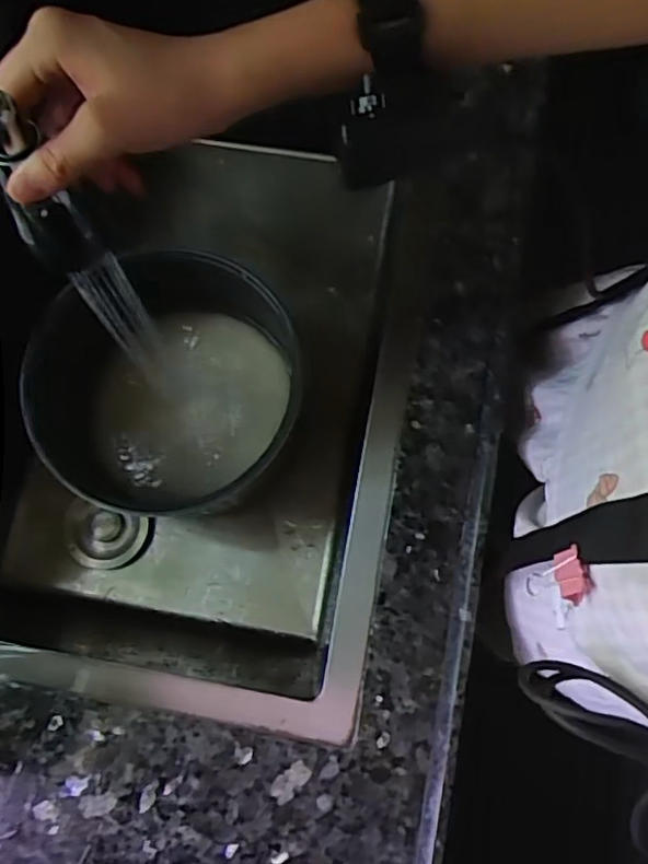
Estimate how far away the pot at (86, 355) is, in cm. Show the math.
Opposite edges: (19, 382), (302, 382)
True size ≈ 26.9 cm
Apparent size = 302 - 19 = 283 px
Focal length ≈ 680 px
Depth = focal length × true size / apparent size = 680 × 26.9 / 283 = 64.6 cm
